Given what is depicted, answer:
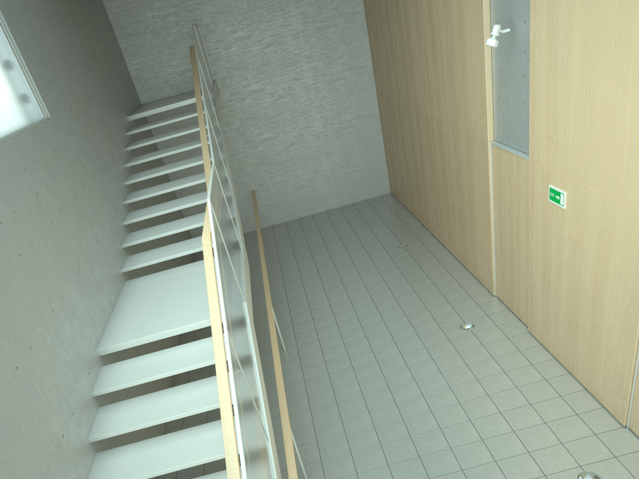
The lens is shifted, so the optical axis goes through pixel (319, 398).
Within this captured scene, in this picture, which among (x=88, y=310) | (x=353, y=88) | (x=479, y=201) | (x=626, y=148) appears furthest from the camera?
(x=353, y=88)

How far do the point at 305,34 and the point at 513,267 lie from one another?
7.14m

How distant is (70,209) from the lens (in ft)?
18.2

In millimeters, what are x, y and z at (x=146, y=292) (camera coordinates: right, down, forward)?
(-2021, -1237, 6187)

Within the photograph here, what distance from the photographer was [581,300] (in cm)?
513

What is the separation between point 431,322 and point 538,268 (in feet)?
5.62

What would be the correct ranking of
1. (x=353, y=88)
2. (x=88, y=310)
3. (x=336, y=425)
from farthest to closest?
1. (x=353, y=88)
2. (x=336, y=425)
3. (x=88, y=310)

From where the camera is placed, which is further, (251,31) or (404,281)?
(251,31)

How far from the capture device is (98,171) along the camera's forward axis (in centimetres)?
678

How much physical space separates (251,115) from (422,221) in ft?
14.0

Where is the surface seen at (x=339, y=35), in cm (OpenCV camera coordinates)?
(39, -711, 1040)

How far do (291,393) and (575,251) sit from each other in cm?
350

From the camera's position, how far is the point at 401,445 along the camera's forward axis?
5476 millimetres

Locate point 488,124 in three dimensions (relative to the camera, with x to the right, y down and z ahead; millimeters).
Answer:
(1966, -3178, 6153)

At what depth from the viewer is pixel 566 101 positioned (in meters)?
4.49

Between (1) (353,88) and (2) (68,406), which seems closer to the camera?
(2) (68,406)

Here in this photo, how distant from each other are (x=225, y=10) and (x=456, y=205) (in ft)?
20.1

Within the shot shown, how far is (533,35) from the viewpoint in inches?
186

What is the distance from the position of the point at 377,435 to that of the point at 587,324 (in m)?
2.33

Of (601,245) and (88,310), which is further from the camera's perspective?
(88,310)

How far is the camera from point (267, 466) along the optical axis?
3.80 metres

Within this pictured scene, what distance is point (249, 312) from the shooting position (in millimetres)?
5228

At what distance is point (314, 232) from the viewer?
11273 millimetres
